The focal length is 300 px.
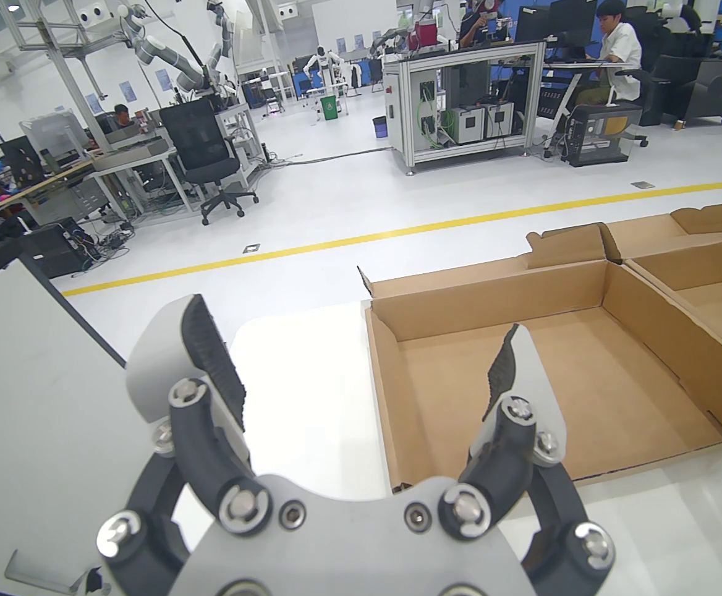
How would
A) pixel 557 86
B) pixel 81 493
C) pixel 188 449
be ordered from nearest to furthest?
pixel 188 449
pixel 81 493
pixel 557 86

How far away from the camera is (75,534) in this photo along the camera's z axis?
0.371 m

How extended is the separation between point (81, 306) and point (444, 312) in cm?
294.8

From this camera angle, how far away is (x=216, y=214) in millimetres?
3192

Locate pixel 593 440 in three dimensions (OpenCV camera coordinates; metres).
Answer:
(0.217, 0.133, 0.263)

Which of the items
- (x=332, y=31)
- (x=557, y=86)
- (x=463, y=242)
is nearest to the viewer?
(x=463, y=242)

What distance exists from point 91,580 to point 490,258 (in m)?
1.989

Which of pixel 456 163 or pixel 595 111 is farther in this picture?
pixel 456 163

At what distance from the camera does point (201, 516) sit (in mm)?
257

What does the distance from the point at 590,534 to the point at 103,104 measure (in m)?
6.120

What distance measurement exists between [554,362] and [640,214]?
2.382 m

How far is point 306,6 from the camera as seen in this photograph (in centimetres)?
524.8

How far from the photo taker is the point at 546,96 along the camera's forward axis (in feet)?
9.768

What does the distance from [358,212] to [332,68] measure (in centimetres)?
490.9

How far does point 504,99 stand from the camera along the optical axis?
3094 mm

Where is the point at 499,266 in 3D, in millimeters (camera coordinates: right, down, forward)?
(268, -62, 577)

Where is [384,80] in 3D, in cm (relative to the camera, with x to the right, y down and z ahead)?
(24.4, -223.4, 305.1)

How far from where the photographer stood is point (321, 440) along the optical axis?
0.320 m

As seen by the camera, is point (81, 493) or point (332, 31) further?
point (332, 31)

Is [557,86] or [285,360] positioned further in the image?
[557,86]

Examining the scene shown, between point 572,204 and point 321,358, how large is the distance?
97.90 inches

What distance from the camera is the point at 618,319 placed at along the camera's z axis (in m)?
0.368

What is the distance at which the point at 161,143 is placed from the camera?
307.2 centimetres
